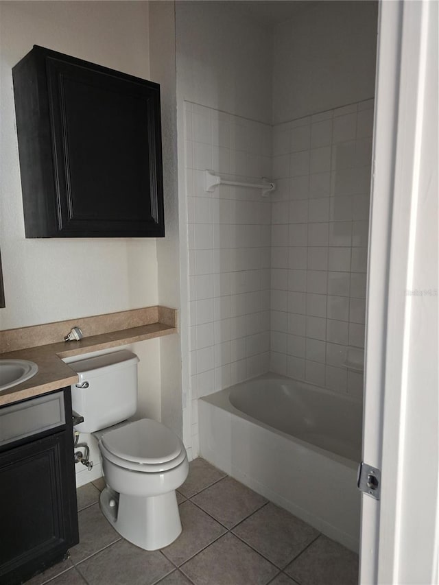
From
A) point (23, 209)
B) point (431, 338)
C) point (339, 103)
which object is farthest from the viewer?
point (339, 103)

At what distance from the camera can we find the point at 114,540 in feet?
6.35

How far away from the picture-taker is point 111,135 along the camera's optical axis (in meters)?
1.97

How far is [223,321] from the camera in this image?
2666 mm

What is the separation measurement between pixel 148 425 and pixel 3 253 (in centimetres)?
111

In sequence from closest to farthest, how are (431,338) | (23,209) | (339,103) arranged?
(431,338)
(23,209)
(339,103)

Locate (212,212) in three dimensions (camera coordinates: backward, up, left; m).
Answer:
(-2.52, 0.49, 0.04)

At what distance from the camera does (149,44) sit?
238 centimetres

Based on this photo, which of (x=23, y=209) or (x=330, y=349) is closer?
(x=23, y=209)

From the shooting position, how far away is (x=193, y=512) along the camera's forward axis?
6.93ft

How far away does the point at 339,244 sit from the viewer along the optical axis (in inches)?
100

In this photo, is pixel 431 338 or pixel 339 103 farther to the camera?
pixel 339 103

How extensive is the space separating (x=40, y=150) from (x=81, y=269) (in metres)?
0.66

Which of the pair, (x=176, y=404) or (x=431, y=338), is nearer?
(x=431, y=338)

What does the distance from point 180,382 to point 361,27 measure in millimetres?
2291

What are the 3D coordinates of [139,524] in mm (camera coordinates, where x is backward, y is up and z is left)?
(-1895, -1068, 367)

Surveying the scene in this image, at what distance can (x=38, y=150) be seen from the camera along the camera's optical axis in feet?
5.91

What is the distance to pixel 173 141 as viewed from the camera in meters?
2.31

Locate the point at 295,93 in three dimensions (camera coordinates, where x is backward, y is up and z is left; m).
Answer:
(-2.68, 1.29, -0.49)

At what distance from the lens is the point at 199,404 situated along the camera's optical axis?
8.39 feet

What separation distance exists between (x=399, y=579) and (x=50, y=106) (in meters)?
1.96

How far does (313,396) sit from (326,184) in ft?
4.48

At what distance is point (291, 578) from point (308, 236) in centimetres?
188
